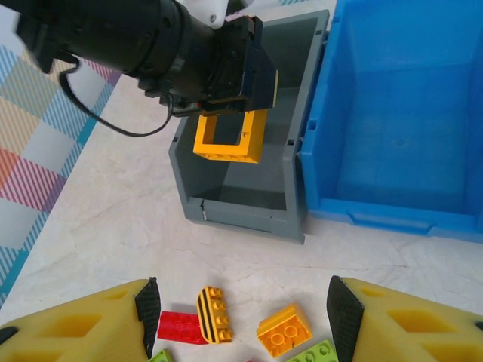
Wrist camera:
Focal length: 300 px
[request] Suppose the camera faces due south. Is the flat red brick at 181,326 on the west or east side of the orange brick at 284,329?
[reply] east
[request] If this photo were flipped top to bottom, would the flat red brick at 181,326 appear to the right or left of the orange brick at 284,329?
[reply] left
